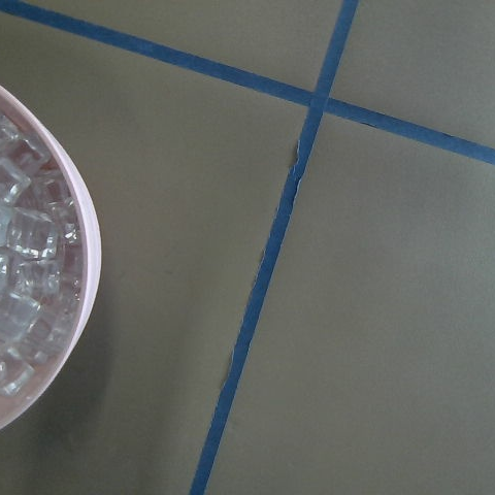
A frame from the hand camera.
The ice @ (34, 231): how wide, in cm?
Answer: 2.6 cm
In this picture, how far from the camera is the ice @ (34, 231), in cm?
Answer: 27.0 cm
